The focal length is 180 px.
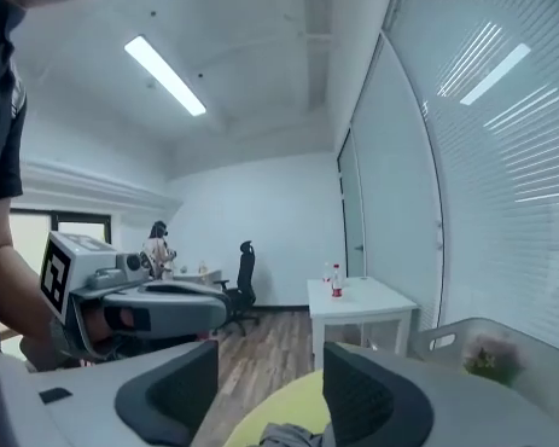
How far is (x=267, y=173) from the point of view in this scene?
2.980 meters

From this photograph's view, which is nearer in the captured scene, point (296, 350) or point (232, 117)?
point (296, 350)

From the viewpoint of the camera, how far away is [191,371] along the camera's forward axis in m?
0.056

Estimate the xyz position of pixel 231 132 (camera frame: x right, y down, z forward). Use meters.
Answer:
(-0.853, -1.678, 3.159)

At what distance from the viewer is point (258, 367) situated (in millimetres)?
1368

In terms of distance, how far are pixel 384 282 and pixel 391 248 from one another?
0.298 metres

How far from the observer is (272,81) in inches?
97.21

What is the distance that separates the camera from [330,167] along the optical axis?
2869 mm

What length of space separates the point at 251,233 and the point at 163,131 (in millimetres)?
2510

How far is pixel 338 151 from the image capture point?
2.599 metres

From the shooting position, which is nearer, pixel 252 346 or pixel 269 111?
pixel 252 346

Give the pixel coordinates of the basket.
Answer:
(507, 358)

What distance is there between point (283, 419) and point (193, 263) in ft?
10.107

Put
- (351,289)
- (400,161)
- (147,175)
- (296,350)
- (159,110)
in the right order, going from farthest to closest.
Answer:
(147,175), (159,110), (296,350), (351,289), (400,161)

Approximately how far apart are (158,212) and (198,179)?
0.977m

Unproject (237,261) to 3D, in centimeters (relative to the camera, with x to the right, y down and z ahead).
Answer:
(-69.1, 61.5, 287.9)

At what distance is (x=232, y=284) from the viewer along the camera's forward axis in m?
2.845

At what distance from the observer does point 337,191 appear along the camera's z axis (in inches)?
110.63
